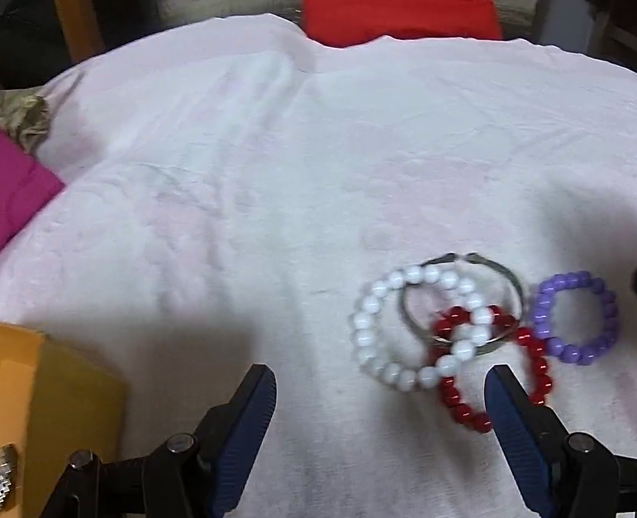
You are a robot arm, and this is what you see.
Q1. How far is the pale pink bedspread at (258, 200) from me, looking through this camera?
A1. 24.9 centimetres

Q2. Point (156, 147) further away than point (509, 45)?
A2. nope

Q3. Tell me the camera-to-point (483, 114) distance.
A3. 29.1 centimetres

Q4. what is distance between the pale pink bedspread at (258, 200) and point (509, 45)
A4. 51.5 centimetres

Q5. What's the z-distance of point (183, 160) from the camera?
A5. 31.5 centimetres

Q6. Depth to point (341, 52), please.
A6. 48.0 centimetres

